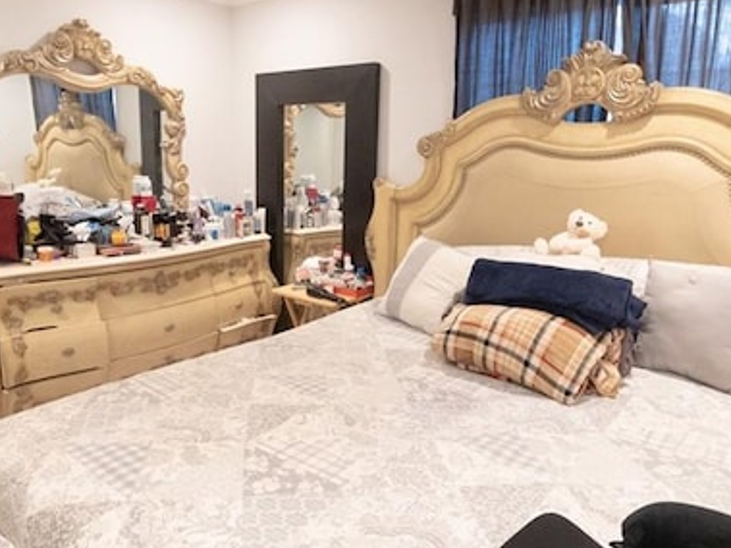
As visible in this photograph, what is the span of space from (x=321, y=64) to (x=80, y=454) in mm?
2679

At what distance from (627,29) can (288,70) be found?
190 centimetres

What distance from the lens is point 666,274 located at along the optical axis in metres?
1.97

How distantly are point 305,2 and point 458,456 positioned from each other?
114 inches

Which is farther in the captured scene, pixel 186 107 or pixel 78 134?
pixel 186 107

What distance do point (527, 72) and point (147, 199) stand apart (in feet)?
6.77

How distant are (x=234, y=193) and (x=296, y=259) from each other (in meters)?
0.67

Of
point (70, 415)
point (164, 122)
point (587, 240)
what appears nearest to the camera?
point (70, 415)

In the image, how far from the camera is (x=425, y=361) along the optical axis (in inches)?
76.7

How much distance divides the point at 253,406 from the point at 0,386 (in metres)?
1.49

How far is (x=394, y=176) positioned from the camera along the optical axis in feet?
10.3

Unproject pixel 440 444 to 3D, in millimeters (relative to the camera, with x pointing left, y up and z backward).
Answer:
(-176, -410, -1364)

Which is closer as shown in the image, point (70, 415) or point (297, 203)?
point (70, 415)

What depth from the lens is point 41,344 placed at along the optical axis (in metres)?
2.41

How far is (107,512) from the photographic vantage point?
102 centimetres

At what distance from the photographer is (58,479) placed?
112 cm

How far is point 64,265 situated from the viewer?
2.51 meters

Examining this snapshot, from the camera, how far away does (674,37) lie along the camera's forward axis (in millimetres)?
2242

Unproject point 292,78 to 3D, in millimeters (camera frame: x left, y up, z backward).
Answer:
(447, 1169, -3379)

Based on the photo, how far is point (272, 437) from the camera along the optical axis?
1.35 m

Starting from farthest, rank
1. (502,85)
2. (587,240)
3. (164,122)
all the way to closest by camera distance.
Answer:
(164,122) → (502,85) → (587,240)

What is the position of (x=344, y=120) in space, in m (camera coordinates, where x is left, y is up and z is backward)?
(0.13, 0.87, -3.21)

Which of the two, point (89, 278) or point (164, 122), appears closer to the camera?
point (89, 278)
